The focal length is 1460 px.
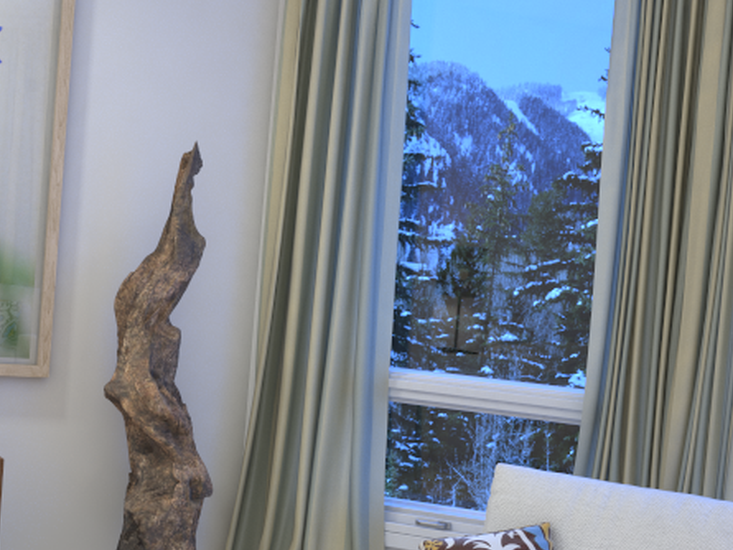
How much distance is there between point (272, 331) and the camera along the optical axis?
4.10 metres

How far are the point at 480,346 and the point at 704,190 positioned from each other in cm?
76

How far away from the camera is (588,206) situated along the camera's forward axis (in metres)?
3.88

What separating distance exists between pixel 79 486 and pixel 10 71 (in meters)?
1.13

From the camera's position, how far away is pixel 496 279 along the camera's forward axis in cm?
397

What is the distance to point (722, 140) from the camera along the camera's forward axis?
3585 mm

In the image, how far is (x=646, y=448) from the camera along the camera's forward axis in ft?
12.1

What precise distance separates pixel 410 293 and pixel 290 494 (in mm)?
652

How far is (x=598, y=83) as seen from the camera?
387 cm

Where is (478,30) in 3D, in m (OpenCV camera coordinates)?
(0.30, -0.66, 3.99)

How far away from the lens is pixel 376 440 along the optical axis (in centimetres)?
398

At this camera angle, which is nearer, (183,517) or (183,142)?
(183,517)

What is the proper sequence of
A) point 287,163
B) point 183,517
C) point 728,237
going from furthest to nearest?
point 287,163 > point 183,517 > point 728,237

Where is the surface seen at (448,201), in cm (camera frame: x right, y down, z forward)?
(23, -20, 402)

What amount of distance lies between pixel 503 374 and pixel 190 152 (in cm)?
103

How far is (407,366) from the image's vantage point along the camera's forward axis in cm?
405

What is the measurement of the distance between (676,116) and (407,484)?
3.99 feet

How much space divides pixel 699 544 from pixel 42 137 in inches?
79.4

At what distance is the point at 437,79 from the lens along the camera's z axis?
4030 mm

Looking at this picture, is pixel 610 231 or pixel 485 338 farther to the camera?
pixel 485 338

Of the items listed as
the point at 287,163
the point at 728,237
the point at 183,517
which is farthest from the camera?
the point at 287,163

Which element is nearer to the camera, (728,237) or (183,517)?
(728,237)

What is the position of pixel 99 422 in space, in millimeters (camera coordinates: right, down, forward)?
(-731, 404, 3975)
